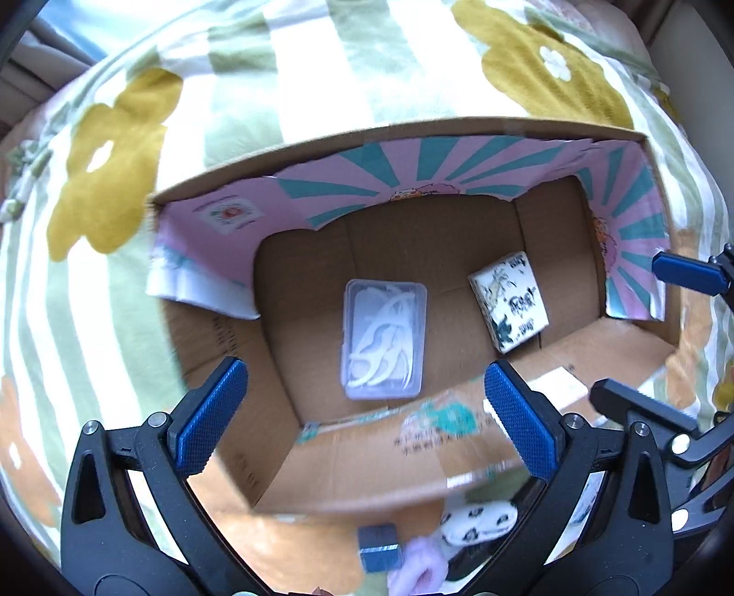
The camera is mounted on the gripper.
Could you work out the distance between the point at column 262, row 136 and the case at column 384, row 338?
Approx. 17.8cm.
Of the point at column 214, row 437 and the case at column 384, row 338, which has the smaller depth?
The point at column 214, row 437.
What's the camera's distance to the point at column 383, row 217?
Approx. 20.5cm.
Checking: how far is the point at column 283, row 241 from the point at column 296, row 323?
Approx. 6.2cm.
Give me the depth of the point at column 340, row 96.
Approx. 19.3cm.
Determine the distance from the point at column 214, row 437 to the point at column 375, row 328.
Approx. 13.9cm.
How far away from the viewer does the point at column 283, row 241 sit?
Approx. 20.4cm.
